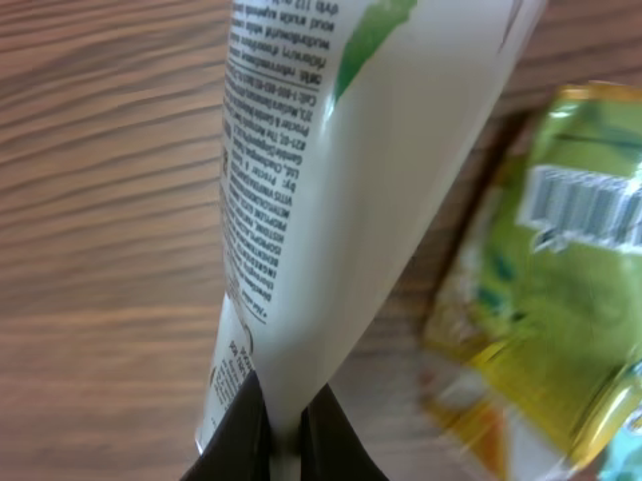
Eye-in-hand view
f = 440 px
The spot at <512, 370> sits 14.9 cm from the camera.
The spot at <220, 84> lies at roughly 18.0 cm from the camera.
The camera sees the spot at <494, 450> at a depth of 14.9 cm.
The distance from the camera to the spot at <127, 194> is 19.1 cm.
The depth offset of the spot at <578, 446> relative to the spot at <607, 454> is -4.6 cm.
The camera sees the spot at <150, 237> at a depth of 19.5 cm.
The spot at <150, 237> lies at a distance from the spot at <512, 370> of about 15.6 cm.
